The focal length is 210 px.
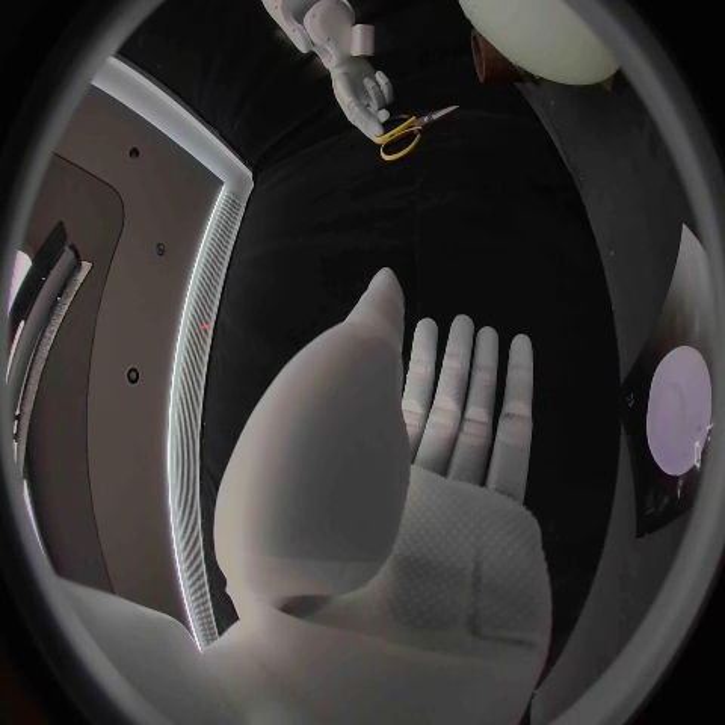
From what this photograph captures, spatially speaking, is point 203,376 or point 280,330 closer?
point 280,330

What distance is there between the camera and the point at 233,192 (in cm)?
123.0

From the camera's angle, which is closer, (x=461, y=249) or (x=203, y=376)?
(x=461, y=249)

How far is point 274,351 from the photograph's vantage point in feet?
2.821

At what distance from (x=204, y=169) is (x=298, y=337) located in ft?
4.580

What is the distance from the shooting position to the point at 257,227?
3.827ft

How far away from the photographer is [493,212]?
0.508 metres

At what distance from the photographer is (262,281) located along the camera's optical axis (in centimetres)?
100.6

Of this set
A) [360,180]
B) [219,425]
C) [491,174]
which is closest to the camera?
[491,174]

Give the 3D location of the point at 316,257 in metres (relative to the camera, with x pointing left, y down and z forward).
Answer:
(0.199, -0.358, 0.821)

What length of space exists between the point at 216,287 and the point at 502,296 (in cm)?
168.0

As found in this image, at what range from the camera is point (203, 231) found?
43.00 inches

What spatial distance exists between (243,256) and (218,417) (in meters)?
0.870

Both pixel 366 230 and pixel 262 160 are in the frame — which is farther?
pixel 262 160

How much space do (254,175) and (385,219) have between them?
149.0 centimetres

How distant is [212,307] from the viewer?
4.048ft

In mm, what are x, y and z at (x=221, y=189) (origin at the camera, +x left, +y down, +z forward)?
(1087, -1059, 1136)

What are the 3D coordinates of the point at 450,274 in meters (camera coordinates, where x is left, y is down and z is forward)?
(-0.262, -0.210, 0.557)

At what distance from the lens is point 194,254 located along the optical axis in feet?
3.493

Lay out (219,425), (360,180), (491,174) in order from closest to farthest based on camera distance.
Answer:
(491,174)
(360,180)
(219,425)

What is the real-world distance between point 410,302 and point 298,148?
1294 millimetres

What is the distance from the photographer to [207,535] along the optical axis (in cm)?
104.1

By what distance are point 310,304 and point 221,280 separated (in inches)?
40.20
